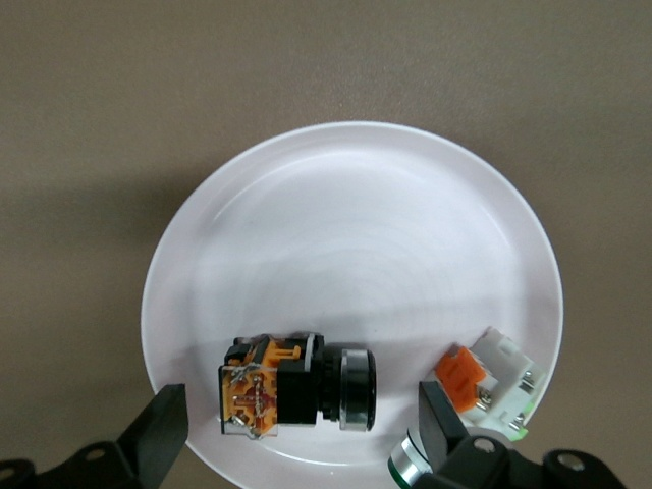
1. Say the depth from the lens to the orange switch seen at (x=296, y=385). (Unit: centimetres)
16
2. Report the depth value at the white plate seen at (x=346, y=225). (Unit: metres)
0.18
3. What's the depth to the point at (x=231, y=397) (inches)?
7
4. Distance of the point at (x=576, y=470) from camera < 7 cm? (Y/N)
N.
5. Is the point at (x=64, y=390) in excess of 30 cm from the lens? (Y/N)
N.
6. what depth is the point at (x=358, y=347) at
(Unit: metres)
0.19
